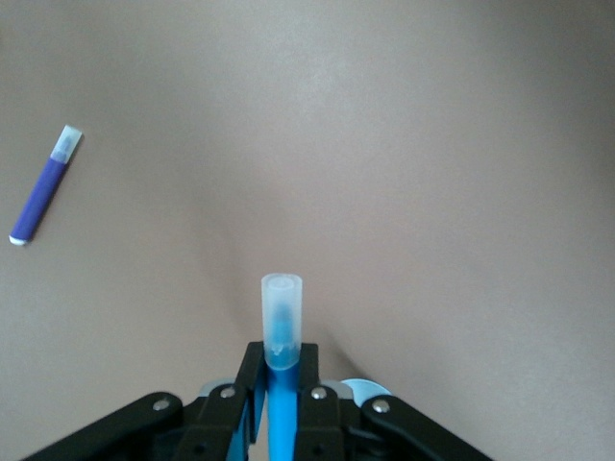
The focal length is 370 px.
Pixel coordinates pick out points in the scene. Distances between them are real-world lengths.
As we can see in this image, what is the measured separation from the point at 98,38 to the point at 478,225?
40.3 cm

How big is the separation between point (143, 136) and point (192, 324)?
0.617ft

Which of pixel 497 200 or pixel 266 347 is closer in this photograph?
pixel 266 347

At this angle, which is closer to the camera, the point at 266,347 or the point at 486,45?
the point at 266,347

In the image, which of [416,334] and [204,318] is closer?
[416,334]

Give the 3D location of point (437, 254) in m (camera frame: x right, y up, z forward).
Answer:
(0.110, -0.020, 0.321)

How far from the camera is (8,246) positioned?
0.385 meters

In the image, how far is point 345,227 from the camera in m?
0.332

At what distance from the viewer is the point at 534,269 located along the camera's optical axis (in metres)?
0.309

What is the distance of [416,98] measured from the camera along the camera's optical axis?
32.2cm

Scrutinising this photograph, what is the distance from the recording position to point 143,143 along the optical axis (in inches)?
14.20

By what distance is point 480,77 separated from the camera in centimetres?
31.3

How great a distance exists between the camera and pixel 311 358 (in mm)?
144

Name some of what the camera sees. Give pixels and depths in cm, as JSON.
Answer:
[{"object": "blue marker", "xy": [281, 327], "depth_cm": 14.0}]

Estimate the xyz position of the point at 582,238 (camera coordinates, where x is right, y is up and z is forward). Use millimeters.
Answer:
(224, -5, 303)

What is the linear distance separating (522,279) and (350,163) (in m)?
0.176

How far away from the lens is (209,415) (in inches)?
4.21

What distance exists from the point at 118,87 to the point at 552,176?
406 millimetres
